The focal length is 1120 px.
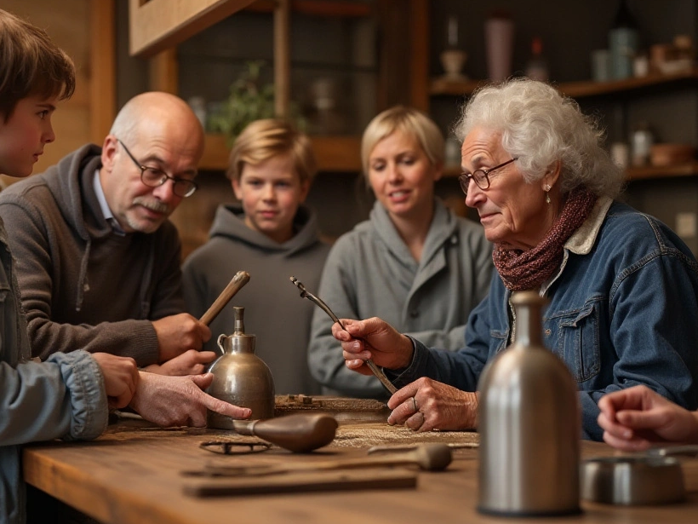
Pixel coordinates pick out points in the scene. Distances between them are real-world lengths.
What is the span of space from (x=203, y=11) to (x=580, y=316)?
1148 millimetres

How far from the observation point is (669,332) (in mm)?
2150

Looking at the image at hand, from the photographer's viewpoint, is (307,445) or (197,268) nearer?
(307,445)

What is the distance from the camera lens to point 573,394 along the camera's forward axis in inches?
50.0

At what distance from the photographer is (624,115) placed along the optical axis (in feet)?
20.9

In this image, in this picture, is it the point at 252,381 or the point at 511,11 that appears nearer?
the point at 252,381

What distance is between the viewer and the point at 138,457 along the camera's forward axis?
1.81 meters

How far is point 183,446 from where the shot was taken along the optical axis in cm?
195

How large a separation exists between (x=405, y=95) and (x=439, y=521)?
489 cm

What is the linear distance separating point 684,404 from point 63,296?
1463mm

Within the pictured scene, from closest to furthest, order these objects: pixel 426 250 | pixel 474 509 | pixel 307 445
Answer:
1. pixel 474 509
2. pixel 307 445
3. pixel 426 250

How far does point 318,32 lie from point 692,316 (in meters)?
3.96

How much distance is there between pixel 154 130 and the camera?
9.35 ft

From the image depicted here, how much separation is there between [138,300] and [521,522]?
1813 millimetres

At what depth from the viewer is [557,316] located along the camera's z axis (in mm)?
2358

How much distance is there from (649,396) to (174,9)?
1711 millimetres

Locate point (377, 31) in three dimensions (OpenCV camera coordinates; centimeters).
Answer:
(15, -123, 596)

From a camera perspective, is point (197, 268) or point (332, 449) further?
point (197, 268)

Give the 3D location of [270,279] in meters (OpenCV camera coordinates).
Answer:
(-0.26, 0.06, 3.61)

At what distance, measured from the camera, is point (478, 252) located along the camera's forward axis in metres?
3.53

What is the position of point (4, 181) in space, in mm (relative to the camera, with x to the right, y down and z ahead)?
(-1176, -276, 3782)

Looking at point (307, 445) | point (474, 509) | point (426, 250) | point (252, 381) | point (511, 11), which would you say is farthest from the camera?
point (511, 11)

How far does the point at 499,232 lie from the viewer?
2.48 metres
